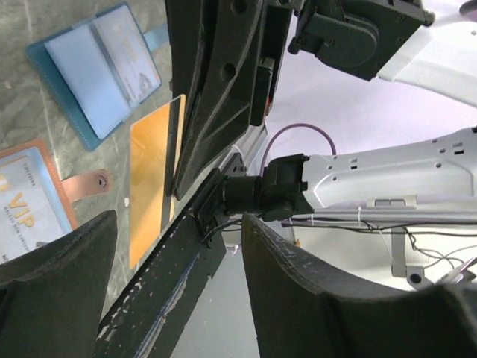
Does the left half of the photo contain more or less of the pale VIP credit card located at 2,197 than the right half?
more
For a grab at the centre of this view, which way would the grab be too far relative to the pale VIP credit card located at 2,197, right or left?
right
